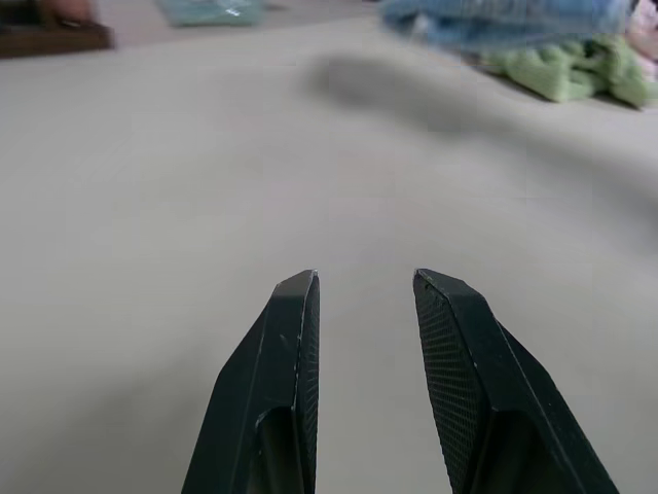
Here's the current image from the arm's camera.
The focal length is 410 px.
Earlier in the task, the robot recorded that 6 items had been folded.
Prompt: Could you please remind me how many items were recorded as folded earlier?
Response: 6 items

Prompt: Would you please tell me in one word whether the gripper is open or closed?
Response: Open

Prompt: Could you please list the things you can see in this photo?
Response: There are two dark gripper fingers, a pale flat surface, a blue cloth-like item, a crumpled light-green cloth, a pale teal item and a dark brown object at the edge.

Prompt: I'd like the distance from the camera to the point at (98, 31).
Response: 38.2 cm

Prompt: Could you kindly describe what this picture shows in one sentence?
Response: The picture shows a gripper's view over a pale, mostly bare surface, with some soft, colourful cloth-like items near the far edge.

